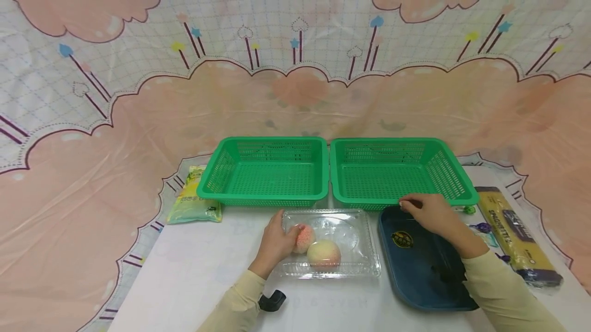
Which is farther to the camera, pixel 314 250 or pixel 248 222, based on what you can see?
pixel 248 222

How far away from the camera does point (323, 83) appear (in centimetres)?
55.1

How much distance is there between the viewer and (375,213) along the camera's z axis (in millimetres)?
553

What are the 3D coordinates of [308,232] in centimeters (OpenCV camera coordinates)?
(1.5, 17.4, 52.0)

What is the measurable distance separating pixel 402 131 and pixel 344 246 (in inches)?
16.05

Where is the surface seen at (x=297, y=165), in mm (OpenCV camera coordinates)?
(-14, -4, 766)

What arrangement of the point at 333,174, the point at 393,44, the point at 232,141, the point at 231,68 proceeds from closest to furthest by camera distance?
the point at 393,44
the point at 231,68
the point at 333,174
the point at 232,141

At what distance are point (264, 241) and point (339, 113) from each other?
42.1 cm

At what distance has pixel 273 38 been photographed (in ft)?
1.54

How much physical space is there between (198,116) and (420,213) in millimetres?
623

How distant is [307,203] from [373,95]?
0.36 m

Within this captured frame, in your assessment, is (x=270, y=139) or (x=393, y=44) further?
(x=270, y=139)

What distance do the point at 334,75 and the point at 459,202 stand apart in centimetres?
46.1

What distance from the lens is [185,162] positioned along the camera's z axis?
722 millimetres

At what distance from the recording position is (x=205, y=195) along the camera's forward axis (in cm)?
58.3

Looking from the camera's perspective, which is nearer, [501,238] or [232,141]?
[501,238]

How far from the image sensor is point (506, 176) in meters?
0.66

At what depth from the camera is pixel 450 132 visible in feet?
2.12

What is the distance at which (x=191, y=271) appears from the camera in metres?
0.53

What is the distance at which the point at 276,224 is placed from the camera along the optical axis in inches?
19.08

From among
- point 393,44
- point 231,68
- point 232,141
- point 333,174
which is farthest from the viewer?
point 232,141

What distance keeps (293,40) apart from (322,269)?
21.43 inches

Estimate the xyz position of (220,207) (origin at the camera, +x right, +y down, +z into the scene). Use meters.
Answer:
(-0.237, 0.132, 0.644)
